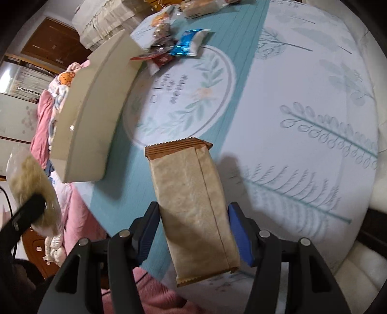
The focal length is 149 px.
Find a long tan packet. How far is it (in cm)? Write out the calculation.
Pixel: (193, 207)
Edge pixels: (161, 217), (226, 201)
Span in pixels = √((226 − 161)² + (217 − 201)²) = 67 px
True span ≈ 5.3 cm
Distance = focal length × true span ÷ span in pixels = 149 × 5.3 ÷ 67 = 11.8 cm
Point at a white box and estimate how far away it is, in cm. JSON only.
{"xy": [96, 106], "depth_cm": 20.3}
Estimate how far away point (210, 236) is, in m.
0.103
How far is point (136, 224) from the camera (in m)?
0.087
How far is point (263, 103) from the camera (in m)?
0.150
